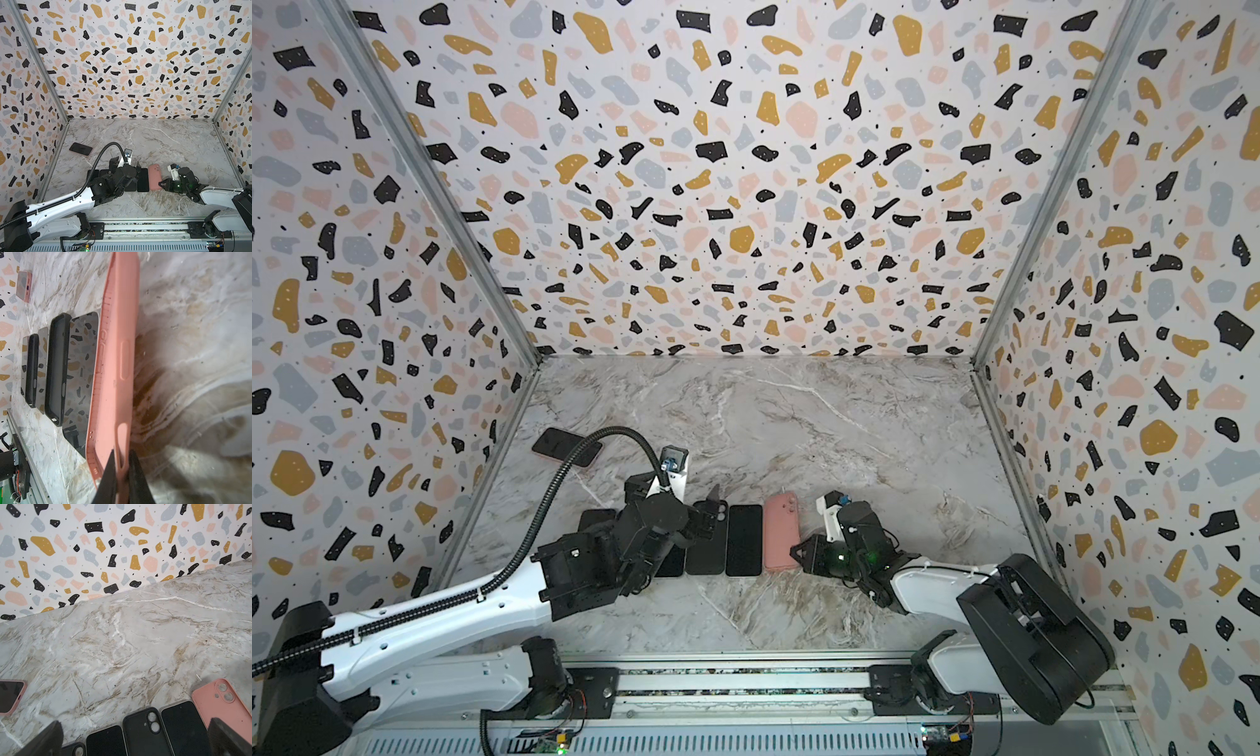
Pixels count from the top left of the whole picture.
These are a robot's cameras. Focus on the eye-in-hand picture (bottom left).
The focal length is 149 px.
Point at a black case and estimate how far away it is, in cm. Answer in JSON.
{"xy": [144, 734], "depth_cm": 27.8}
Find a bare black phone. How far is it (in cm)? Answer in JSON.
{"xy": [180, 729], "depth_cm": 27.5}
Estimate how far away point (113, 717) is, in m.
0.31
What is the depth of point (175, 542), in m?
0.54
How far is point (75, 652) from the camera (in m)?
0.42
